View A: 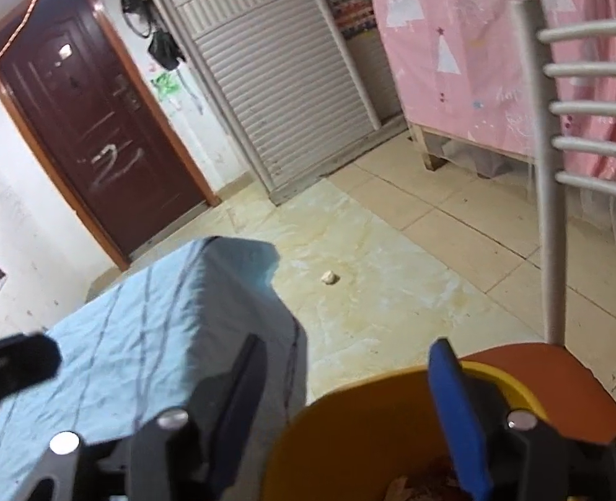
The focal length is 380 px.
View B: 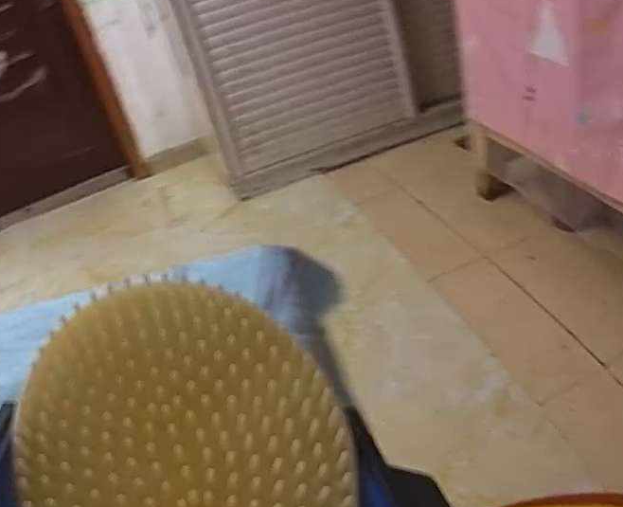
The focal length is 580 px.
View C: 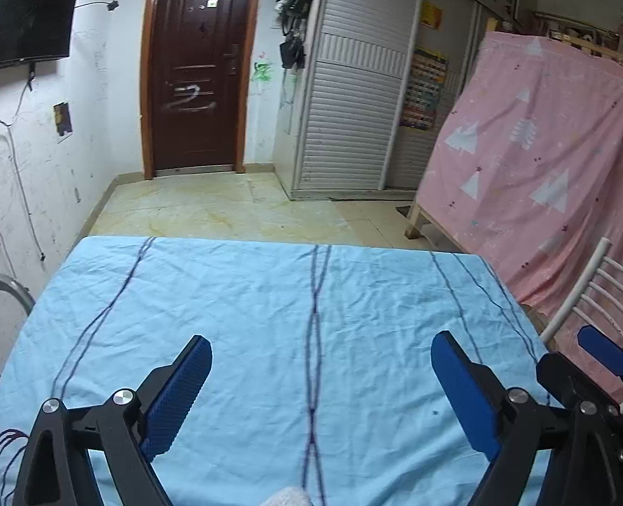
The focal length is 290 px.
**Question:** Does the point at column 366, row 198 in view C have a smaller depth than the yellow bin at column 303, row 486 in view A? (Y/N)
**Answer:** N

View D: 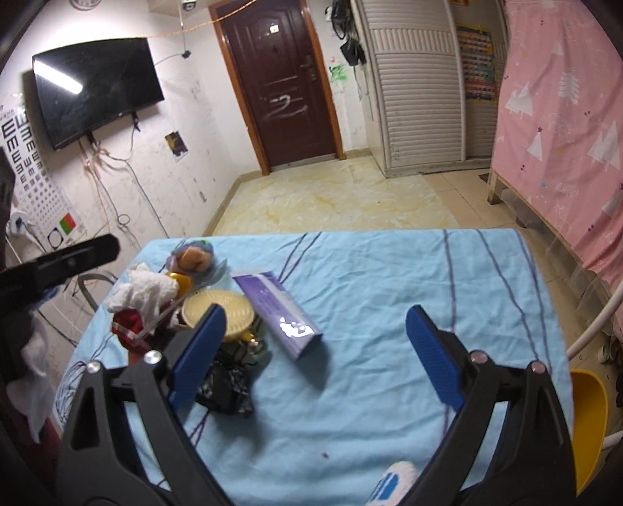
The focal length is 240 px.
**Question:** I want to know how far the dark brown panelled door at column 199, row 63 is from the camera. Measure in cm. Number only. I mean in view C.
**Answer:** 181

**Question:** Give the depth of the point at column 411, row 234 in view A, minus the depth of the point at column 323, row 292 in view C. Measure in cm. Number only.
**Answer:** 114

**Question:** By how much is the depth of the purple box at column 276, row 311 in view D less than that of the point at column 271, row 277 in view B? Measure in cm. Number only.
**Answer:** 14

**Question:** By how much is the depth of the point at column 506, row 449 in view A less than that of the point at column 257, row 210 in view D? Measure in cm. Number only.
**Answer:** 190

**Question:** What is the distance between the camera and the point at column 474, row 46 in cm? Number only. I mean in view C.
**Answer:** 166

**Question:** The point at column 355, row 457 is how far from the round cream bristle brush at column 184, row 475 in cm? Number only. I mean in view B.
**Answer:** 3

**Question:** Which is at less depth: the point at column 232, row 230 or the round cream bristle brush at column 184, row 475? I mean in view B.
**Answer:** round cream bristle brush at column 184, row 475

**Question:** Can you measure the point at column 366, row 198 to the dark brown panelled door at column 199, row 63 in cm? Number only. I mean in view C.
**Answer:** 181

